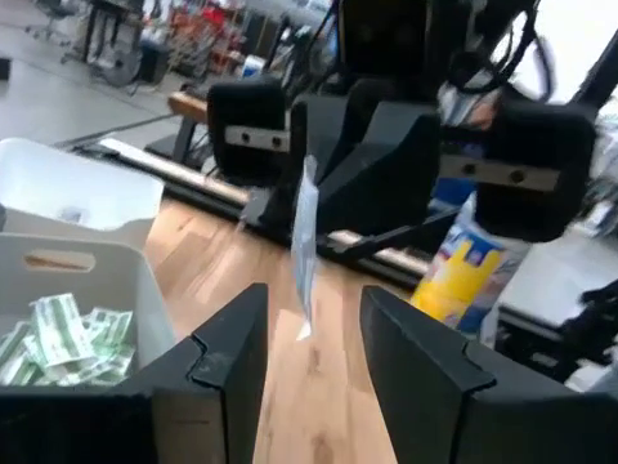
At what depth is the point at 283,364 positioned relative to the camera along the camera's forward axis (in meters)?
0.45

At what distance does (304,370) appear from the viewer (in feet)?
1.48

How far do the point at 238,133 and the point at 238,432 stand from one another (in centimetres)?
18.3

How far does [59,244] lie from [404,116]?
32.0cm

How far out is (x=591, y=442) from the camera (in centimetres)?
4.2

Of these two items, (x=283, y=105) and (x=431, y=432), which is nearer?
(x=431, y=432)

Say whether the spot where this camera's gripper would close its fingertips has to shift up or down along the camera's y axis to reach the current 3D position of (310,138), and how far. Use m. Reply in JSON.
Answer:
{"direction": "up", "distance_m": 0.062}

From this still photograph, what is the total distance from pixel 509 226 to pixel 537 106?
0.177 feet

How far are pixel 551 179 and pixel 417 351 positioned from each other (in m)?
0.15

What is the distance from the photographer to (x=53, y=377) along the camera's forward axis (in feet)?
0.92

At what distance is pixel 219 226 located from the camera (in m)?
0.71

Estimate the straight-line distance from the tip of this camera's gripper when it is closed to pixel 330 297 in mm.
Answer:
522

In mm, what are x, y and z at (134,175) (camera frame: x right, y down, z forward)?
(-237, -76, 549)

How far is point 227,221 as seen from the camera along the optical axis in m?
0.74

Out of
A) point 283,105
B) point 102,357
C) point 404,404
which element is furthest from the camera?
point 102,357

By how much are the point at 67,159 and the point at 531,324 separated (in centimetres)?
83.0

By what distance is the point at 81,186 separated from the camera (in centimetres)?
53.5

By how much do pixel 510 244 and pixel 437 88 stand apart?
401mm

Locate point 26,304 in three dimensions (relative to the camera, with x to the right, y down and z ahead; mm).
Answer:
(-255, 66, 355)

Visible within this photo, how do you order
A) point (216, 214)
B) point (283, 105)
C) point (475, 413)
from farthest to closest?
1. point (216, 214)
2. point (283, 105)
3. point (475, 413)

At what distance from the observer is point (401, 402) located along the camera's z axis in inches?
3.23

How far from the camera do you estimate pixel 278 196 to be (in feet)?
2.41

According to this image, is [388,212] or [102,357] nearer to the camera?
[388,212]

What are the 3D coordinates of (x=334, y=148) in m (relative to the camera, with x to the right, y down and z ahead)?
(0.010, -0.035, 0.176)

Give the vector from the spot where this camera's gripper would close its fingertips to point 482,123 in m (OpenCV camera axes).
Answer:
(0.077, -0.071, 0.088)

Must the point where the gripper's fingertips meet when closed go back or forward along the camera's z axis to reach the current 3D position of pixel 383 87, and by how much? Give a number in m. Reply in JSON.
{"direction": "forward", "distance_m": 0.092}

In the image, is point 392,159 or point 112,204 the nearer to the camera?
point 392,159
